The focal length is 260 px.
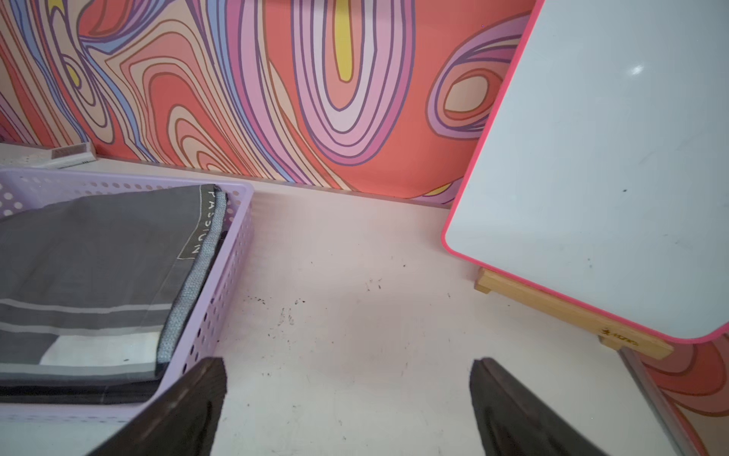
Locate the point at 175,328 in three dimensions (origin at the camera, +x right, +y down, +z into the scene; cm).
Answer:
(-16.6, 8.8, 23.8)

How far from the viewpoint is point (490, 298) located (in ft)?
1.190

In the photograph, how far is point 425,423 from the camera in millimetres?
254

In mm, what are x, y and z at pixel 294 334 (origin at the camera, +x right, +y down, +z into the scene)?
(-70, 117, 300)

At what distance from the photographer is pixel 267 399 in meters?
0.255

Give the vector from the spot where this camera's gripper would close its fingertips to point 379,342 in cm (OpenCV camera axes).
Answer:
(2.9, 7.7, 20.9)

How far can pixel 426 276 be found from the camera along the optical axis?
379mm

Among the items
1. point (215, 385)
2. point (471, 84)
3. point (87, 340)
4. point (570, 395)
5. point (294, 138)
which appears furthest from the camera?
point (294, 138)

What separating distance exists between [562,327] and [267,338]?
15.09 inches

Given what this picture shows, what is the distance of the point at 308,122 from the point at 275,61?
0.321ft

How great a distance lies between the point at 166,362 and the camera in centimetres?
22.8

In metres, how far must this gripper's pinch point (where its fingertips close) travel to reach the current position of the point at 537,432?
0.055

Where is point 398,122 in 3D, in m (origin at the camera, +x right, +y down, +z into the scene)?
(0.077, -0.170, 0.440)

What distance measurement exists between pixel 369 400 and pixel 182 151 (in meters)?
0.537

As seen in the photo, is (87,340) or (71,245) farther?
(71,245)

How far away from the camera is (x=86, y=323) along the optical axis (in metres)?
0.244

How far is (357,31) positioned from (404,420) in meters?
0.464

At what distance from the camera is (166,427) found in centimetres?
6.7

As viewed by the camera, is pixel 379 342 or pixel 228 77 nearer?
pixel 379 342

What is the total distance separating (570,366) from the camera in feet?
1.010

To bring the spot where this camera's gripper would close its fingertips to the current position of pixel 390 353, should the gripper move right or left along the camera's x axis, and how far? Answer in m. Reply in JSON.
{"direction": "right", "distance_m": 0.041}

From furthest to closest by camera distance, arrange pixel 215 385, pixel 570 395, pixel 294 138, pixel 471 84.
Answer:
pixel 294 138, pixel 471 84, pixel 570 395, pixel 215 385

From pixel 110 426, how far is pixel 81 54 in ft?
1.752

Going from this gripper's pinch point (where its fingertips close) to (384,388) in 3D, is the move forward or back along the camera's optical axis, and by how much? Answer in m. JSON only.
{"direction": "forward", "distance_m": 0.177}

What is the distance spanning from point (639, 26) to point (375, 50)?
285 millimetres

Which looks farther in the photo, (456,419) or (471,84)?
(471,84)

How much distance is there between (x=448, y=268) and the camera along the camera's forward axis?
1.285ft
